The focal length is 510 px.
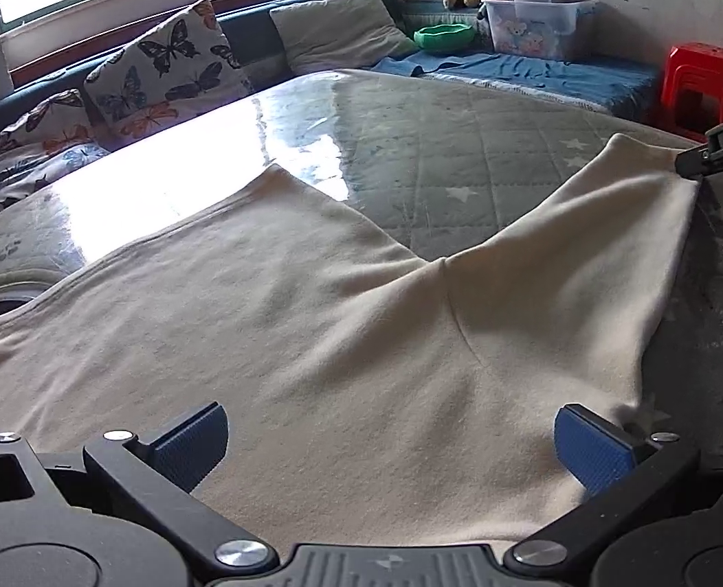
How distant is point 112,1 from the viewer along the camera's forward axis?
7.029 ft

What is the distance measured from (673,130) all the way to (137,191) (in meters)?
1.706

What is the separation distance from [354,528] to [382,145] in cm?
34.3

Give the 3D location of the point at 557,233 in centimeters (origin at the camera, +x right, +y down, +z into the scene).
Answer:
(10.4, -3.2, 25.8)

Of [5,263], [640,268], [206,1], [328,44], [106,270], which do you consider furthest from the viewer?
[328,44]

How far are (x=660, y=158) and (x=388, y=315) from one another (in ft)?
0.830

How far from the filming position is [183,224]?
351 mm

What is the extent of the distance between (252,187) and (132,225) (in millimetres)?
109

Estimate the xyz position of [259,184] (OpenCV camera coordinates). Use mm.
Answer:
(-77, -81, 373)

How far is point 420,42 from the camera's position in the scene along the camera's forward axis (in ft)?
6.743

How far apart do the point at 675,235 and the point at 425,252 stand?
145mm

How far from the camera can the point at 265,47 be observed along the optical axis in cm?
207.2

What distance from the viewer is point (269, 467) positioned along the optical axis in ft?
0.594

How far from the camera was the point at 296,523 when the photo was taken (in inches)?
6.32

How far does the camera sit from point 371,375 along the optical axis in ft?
0.693

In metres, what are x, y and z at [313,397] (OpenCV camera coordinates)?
(-0.020, 0.043, 0.207)

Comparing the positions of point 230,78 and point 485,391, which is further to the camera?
point 230,78

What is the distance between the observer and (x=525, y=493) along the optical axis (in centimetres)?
15.5

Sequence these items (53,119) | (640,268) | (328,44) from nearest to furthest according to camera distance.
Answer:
(640,268)
(53,119)
(328,44)

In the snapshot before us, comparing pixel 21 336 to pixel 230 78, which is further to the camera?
pixel 230 78

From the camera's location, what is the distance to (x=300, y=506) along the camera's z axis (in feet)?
0.544

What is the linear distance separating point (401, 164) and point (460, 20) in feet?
6.926

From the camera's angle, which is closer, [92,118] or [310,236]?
[310,236]
